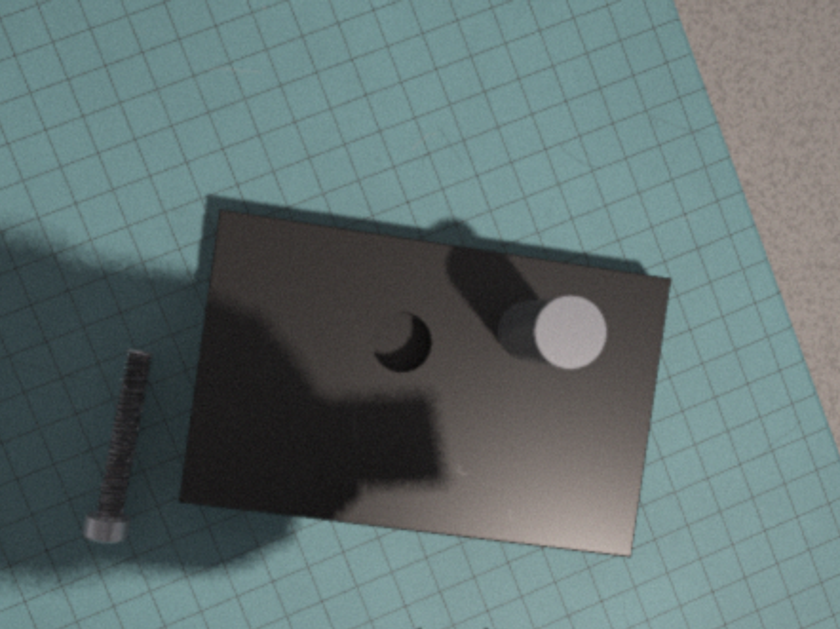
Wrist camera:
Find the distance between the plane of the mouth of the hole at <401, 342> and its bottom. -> 0.3 in
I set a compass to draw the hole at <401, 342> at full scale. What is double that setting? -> 0.5 in
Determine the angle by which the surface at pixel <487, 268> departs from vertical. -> 90 deg
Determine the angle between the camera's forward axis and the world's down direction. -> 7 deg
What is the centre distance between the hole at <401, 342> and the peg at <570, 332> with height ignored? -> 1.1 in
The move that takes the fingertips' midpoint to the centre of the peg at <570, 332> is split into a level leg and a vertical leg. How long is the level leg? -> 2.2 in
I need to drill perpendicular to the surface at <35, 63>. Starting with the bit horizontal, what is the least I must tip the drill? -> 90 deg
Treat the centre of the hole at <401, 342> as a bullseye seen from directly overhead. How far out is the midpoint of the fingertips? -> 1.9 in
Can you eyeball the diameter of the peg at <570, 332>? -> 0.5 in
